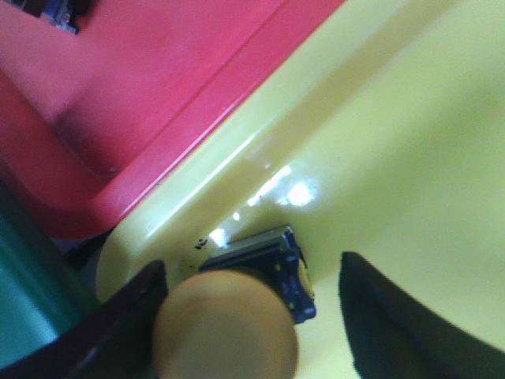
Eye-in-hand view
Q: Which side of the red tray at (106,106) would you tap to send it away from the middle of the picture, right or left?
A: right
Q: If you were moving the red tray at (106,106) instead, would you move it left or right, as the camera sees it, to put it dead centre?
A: right
